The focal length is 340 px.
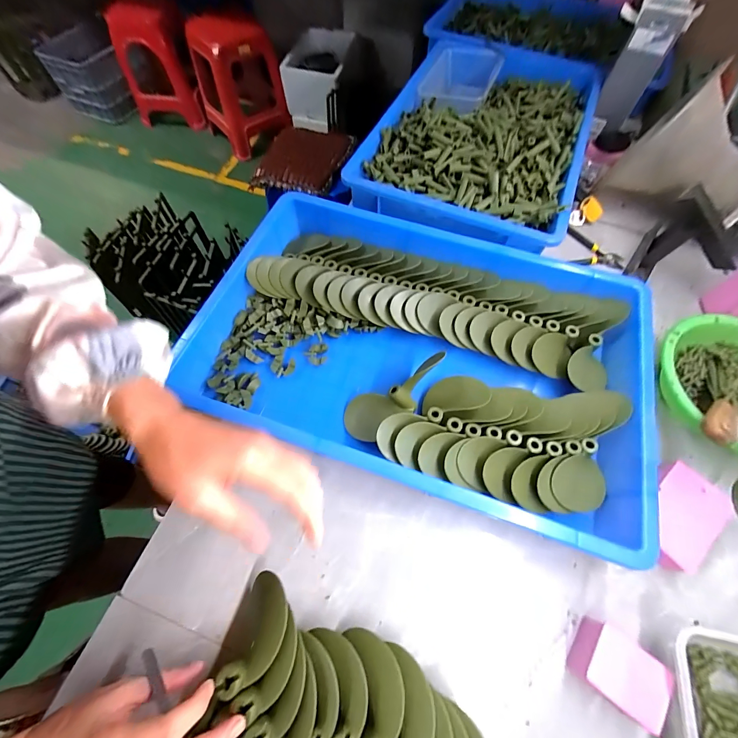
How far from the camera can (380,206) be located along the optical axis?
0.574 metres

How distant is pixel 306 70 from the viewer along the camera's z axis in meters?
1.604

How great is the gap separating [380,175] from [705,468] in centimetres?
64.6

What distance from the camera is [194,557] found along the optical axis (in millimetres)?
381

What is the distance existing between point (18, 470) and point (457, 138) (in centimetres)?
86.8

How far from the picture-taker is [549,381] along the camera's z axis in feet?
1.495

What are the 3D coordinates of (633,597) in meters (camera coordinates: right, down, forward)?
(0.292, 0.252, 0.374)

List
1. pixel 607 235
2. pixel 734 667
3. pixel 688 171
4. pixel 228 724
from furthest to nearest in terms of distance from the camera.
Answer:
pixel 607 235, pixel 688 171, pixel 734 667, pixel 228 724

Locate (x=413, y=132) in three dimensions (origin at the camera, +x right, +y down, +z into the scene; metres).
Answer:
(0.083, -0.438, 0.629)

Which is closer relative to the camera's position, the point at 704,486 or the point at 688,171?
the point at 704,486

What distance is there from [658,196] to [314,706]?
85.9 cm

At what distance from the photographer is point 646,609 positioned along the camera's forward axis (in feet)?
1.209

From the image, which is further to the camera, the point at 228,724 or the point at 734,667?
the point at 734,667

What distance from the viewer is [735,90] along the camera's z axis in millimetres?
594

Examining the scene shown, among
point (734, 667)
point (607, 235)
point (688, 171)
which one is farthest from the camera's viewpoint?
point (607, 235)

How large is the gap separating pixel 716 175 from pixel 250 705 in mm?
884

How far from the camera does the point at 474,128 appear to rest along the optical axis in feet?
2.024

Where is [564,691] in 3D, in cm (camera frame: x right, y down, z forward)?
(19.6, 32.4, 34.0)

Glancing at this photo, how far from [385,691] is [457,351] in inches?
14.80

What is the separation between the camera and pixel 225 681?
295 millimetres

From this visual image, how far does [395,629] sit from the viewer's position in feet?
1.176

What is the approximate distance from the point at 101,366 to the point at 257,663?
288 mm

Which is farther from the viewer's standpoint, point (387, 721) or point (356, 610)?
point (356, 610)
